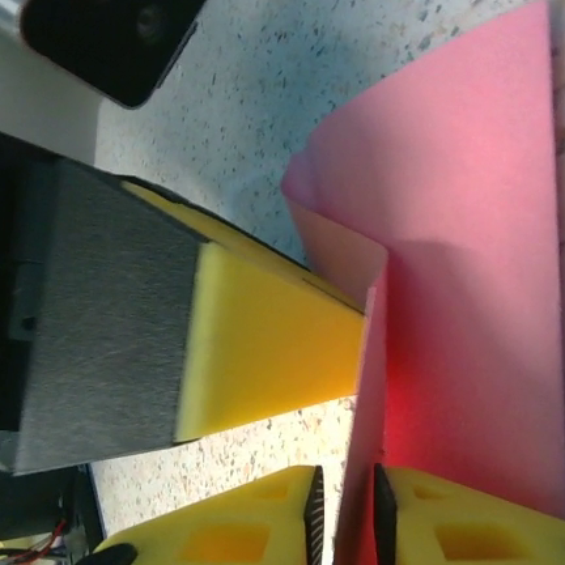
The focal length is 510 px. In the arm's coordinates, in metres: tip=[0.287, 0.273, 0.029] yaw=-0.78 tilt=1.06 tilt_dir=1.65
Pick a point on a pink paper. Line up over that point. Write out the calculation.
Pink paper: pixel (434, 165)
Spot straight below the gripper: (349, 491)
Gap right in the image ≈ 0.009 m
Gap up in the image ≈ 0.064 m
Image right, in the arm's axes = (cos(yaw), sin(yaw)) = (cos(-0.78), sin(-0.78)) = (0.711, -0.703)
Image up, in the arm's axes = (-sin(yaw), cos(yaw)) = (0.703, 0.711)
Move = gap right × image right + gap up × image up = 0.009 × (0.711, -0.703) + 0.064 × (0.703, 0.711) = (0.051, 0.039) m
Goal = tip + move = (0.287, 0.273) + (0.051, 0.039) = (0.338, 0.312) m
Length of the move = √(0.051² + 0.039²) = 0.064 m
Already lined up (within 0.02 m)? 0.064 ≥ 0.02, so no
